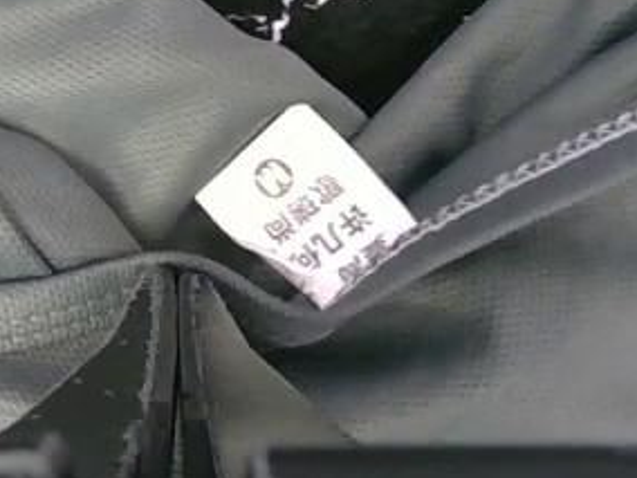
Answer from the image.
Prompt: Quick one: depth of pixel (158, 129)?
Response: 14.1 centimeters.

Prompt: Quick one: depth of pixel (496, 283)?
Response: 15.1 centimeters.

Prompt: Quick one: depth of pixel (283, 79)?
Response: 14.1 centimeters.

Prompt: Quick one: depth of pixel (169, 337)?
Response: 11.3 centimeters.

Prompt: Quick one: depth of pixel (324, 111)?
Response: 14.4 centimeters.

